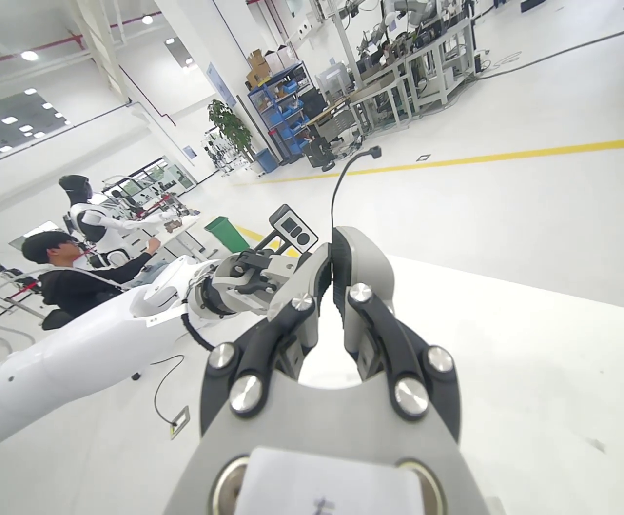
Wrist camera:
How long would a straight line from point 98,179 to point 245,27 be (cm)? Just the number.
483.9
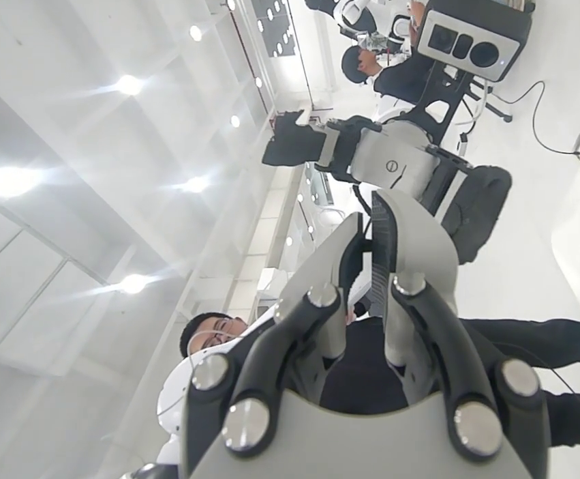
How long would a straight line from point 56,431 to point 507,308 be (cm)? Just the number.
479.8
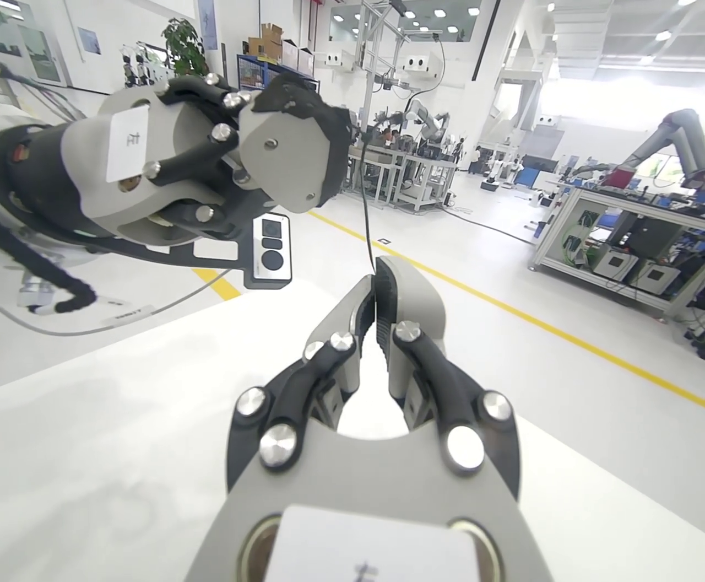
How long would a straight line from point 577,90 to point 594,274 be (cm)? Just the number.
531.0
